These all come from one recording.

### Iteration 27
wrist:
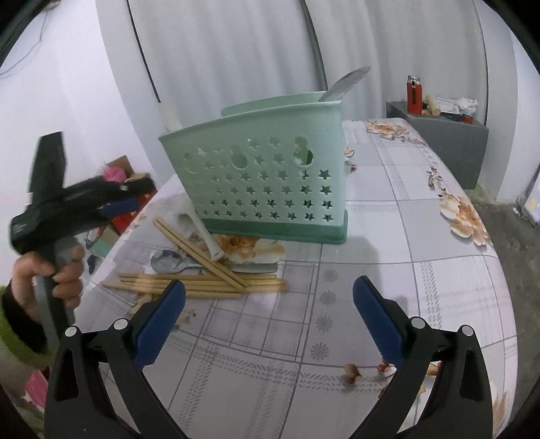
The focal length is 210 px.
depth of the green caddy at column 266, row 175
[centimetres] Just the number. 18.6
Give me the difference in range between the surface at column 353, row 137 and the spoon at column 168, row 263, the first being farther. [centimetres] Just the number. 15.7
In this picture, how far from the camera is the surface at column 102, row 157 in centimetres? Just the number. 106.8
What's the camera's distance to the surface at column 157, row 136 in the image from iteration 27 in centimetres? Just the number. 108.1

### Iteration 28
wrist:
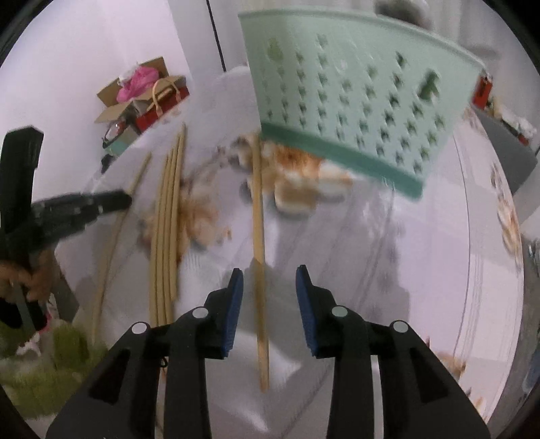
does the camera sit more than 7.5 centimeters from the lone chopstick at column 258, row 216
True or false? True
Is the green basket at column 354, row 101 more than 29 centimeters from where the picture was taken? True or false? False

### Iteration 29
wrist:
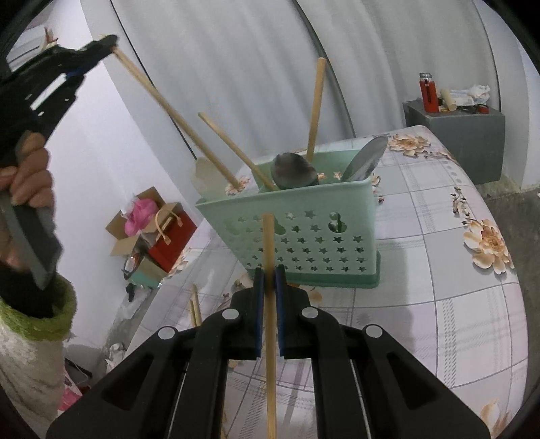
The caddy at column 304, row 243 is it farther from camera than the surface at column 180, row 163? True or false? False
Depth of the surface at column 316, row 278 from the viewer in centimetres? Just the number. 24.1
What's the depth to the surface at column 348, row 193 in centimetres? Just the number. 14.1
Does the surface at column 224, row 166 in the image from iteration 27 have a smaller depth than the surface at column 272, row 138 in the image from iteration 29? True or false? True
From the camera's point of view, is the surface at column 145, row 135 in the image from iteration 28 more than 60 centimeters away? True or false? False

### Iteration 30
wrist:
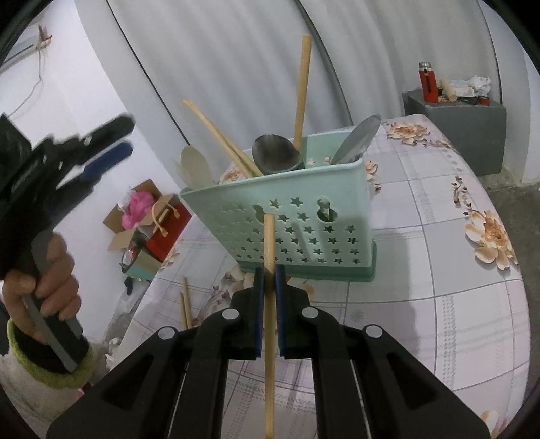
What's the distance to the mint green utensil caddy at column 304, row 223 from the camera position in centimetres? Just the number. 17.4
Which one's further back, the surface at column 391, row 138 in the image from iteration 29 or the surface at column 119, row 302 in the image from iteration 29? surface at column 119, row 302 in the image from iteration 29

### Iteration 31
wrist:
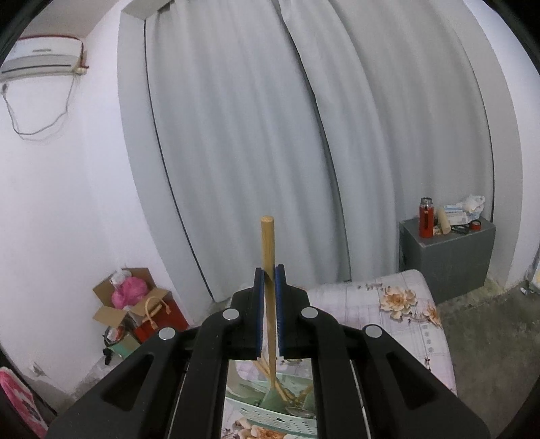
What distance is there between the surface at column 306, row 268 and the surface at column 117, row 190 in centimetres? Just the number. 123.7
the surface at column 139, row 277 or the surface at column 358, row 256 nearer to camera surface at column 358, row 256
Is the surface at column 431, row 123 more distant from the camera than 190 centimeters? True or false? False

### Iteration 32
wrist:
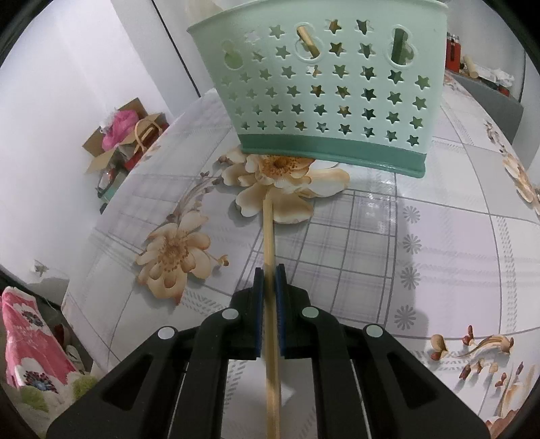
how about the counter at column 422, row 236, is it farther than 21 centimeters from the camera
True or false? False
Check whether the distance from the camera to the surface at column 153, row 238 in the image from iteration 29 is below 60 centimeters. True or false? False
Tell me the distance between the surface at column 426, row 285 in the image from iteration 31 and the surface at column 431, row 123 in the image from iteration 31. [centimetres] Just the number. 89.2
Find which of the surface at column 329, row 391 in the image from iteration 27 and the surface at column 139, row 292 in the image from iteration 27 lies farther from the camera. surface at column 139, row 292 in the image from iteration 27
